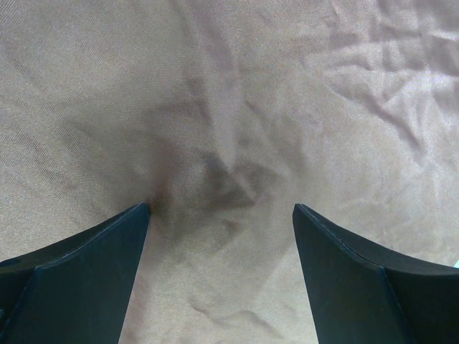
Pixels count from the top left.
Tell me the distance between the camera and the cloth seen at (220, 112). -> About 15.2 cm from the camera.
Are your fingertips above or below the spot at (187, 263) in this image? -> The fingertips appear above the spot at (187, 263) in the image.
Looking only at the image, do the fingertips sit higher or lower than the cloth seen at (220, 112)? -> The fingertips are lower in the image.
